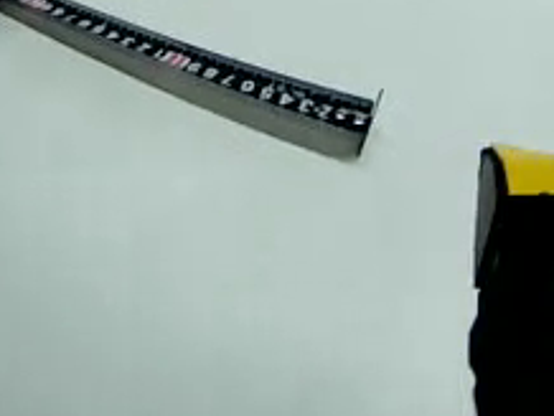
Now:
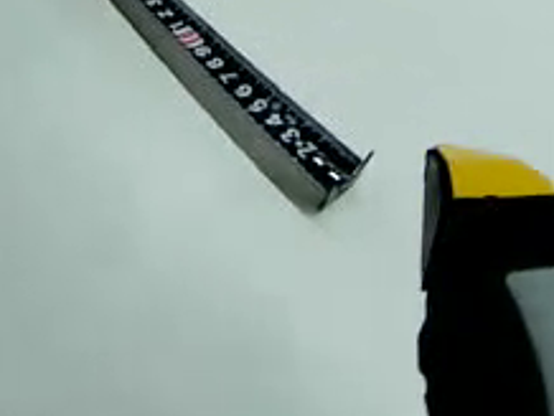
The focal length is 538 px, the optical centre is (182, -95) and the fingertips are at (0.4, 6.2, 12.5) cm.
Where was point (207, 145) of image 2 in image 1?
[222, 140]
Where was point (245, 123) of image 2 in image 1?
[261, 111]
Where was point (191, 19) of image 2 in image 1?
[169, 43]
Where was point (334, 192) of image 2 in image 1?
[366, 136]
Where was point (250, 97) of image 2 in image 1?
[256, 89]
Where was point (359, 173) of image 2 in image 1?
[376, 112]
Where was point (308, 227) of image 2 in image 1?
[345, 170]
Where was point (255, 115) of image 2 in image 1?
[269, 101]
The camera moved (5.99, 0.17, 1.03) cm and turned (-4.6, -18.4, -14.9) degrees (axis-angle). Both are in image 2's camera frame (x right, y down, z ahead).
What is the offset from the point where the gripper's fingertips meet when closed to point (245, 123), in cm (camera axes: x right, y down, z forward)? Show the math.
Same point in image 1: (261, 111)
Lens distortion: large, but it has little effect on this depth
Without the rotation = (261, 111) rotated by (4.6, 18.4, 14.9) degrees = (389, 116)
Disparity in x = 389 − 245 = 144 px
Pixels from centre = 389 − 182 = 207 px
Depth = (focal length × move right − pixels from centre × move ahead) / disparity = (538 × 5.99 − 207 × 1.03) / 144 = (3222.62 − 213.21) / 144 = 3009.41 / 144 = 20.9 cm
Right of the camera ≈ 2.6 cm
Down from the camera ≈ 9.0 cm
Offset = (right, down, depth) − fingertips = (2.6, 9.0, 20.9) − (0.4, 6.2, 12.5) = (2.2, 2.8, 8.4) cm
If I closed now, would that point be between the fingertips? no
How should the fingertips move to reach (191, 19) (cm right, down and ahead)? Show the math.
Same point in image 1: (169, 43)
Lens distortion: small
Without the rotation = (169, 43) rotated by (4.6, 18.4, 14.9) degrees = (312, 17)
Disparity in x = 312 − 191 = 121 px
Pixels from centre = 312 − 182 = 130 px
Depth = (focal length × move right − pixels from centre × move ahead) / disparity = (538 × 5.99 − 130 × 1.03) / 121 = (3222.62 − 133.9) / 121 = 3088.72 / 121 = 25.5 cm
Right of the camera = (x − centre x) × depth / focal length = (191 − 182) × 25.5 / 538 = 0.4 cm
Down from the camera = (y − centre y) × depth / focal length = (19 − (-95)) × 25.5 / 538 = 5.4 cm
Offset = (right, down, depth) − fingertips = (0.4, 5.4, 25.5) − (0.4, 6.2, 12.5) = (0.0, -0.8, 13.0) cm
If I closed now, would that point be between the fingertips? no
